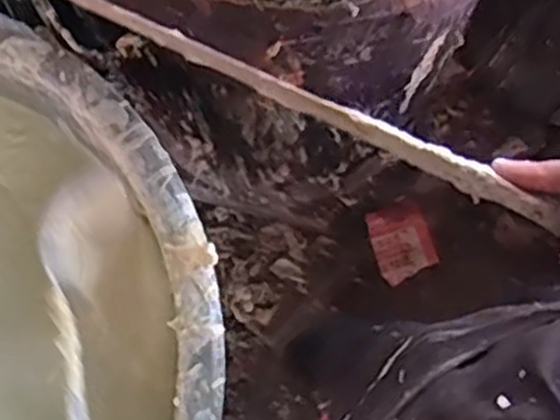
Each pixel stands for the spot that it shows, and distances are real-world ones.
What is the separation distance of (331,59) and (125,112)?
15.9 cm

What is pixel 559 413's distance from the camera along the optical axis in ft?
1.015

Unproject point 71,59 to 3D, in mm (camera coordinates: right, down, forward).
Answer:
(-161, -115, 604)

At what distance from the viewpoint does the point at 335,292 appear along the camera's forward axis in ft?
4.412

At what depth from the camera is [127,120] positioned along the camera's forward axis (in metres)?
0.588

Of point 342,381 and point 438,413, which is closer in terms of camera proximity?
point 438,413

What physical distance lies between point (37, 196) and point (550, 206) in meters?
0.455

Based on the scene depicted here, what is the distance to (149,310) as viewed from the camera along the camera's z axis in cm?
64.5

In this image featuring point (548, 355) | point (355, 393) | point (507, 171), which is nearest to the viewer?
point (548, 355)

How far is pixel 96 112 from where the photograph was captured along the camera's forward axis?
0.593m

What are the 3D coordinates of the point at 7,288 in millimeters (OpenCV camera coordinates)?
(-228, 65, 658)

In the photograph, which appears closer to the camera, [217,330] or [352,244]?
[217,330]

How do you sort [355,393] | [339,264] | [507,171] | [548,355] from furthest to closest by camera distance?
[339,264] > [355,393] > [507,171] > [548,355]

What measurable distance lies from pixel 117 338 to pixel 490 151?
29.56 inches

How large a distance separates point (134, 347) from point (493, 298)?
674 mm

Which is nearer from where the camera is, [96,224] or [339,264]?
[96,224]

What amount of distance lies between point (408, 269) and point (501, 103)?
32.4cm

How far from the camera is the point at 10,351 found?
646mm

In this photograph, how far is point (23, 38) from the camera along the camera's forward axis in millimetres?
606

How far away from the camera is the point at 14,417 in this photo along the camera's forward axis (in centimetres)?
63.7

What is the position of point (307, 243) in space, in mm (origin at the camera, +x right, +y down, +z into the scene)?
(40, 48, 1130)

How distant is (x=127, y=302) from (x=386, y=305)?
72.9 centimetres

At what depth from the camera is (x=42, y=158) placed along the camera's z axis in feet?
2.266
